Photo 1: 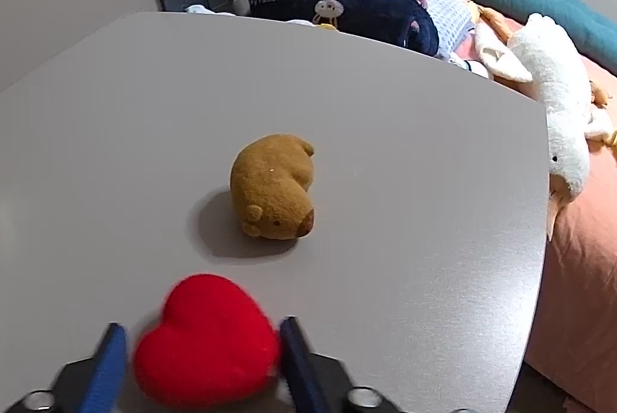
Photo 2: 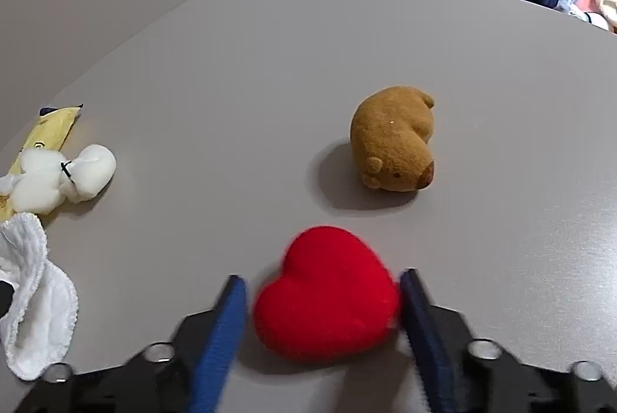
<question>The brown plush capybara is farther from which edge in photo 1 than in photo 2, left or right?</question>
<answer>right</answer>
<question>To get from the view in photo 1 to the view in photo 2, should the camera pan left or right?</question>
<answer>left</answer>
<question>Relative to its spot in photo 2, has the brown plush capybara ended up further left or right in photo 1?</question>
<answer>left</answer>
